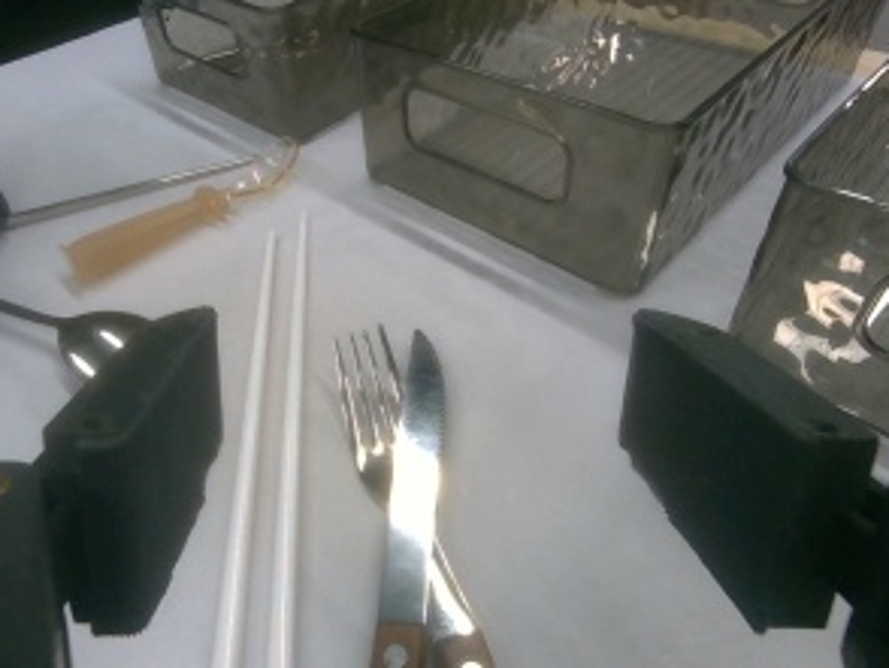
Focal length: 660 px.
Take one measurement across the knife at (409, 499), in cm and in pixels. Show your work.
Real span ≈ 1.4 cm
Edge pixels: (390, 498), (438, 501)
Apparent span = sqrt((438 - 390)^2 + (501 - 498)^2) = 48 px
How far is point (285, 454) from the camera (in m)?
0.221
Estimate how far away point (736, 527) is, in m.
0.078
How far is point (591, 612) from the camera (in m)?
0.178
